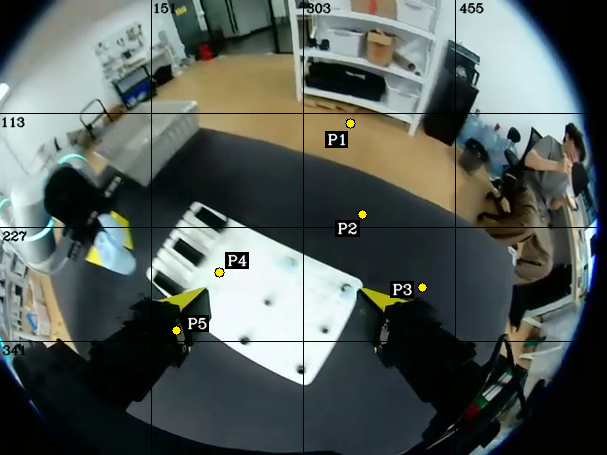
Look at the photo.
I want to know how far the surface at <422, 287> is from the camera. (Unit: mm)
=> 238
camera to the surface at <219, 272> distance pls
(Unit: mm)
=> 264
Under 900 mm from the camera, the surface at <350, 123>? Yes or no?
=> no
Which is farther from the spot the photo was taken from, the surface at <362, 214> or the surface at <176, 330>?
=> surface at <362, 214>
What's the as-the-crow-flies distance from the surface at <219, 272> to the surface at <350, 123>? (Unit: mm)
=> 1726
